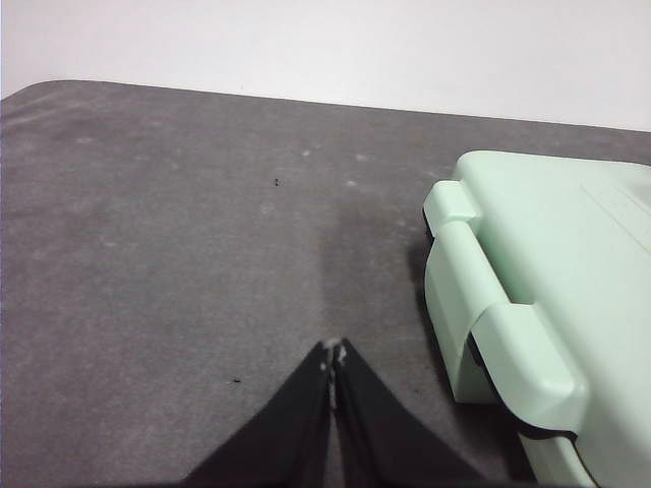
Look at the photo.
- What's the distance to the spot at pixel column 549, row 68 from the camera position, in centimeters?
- Close to 67.6 centimeters.
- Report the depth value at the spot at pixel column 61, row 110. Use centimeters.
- Somewhere near 55.3 centimeters.
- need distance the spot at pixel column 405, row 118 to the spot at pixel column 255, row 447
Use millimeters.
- My estimate is 644 millimeters.
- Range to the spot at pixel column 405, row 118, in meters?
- About 0.670 meters from the camera.
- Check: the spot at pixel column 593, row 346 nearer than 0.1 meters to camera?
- No.
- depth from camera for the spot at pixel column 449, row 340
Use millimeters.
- Close to 248 millimeters.
